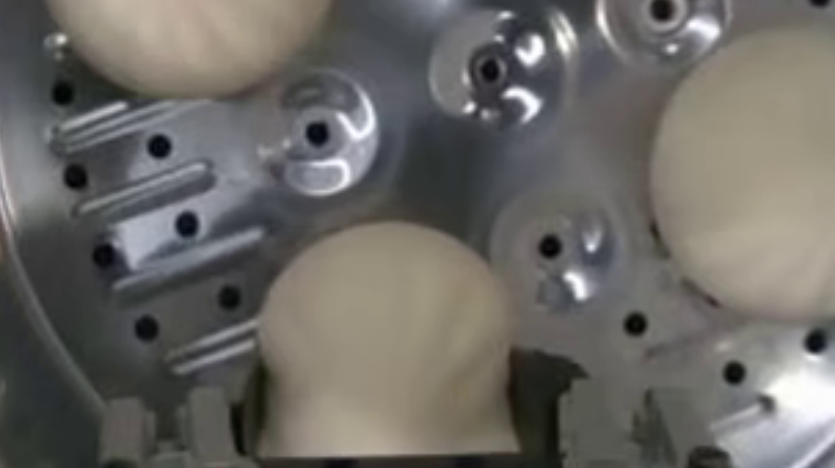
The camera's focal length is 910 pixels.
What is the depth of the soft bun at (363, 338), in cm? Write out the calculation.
Actual size ≈ 6.4 cm
Edges: (260, 338), (511, 338)
Apparent size = 511 - 260 = 251 px
Depth = focal length · actual size / apparent size = 910 · 6.4 / 251 = 23.2 cm
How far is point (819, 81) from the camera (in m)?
0.214
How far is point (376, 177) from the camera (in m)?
0.242
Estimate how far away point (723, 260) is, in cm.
22.1
